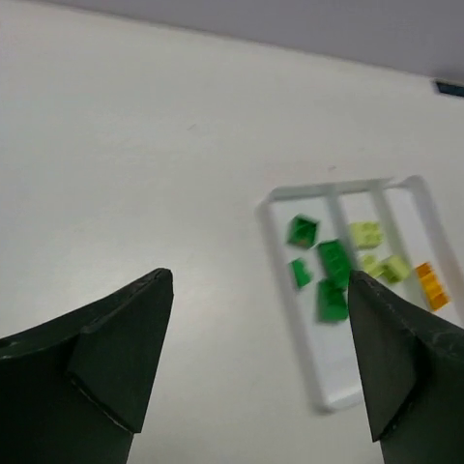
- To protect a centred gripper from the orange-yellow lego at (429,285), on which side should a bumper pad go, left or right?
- right
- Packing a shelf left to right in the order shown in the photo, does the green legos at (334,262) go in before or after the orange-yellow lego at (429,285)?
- before
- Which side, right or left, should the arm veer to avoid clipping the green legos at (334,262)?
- left
